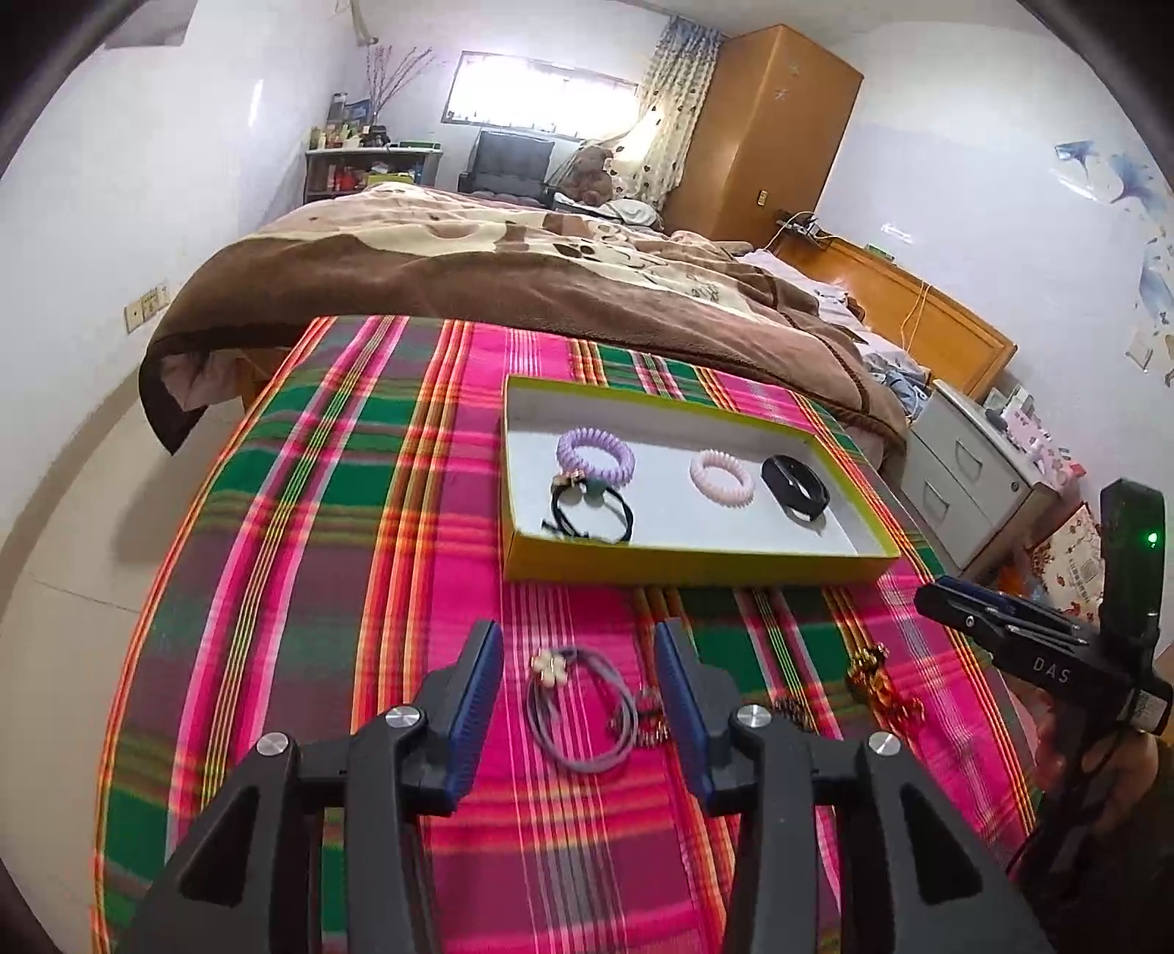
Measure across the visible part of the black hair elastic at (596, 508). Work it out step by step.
Actual size ≈ 5.0 cm
Edges: (551, 498), (633, 518)
Size in pixels = sqrt((633 - 551)^2 + (518 - 498)^2) = 84 px
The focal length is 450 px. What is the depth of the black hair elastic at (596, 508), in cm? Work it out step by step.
Depth = focal length * actual size / size in pixels = 450 * 5.0 / 84 = 26.8 cm
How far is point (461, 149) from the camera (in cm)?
203.8
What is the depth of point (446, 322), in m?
0.407
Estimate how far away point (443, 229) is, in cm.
81.8
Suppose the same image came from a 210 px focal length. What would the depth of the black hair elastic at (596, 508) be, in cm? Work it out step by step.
Depth = focal length * actual size / size in pixels = 210 * 5.0 / 84 = 12.5 cm
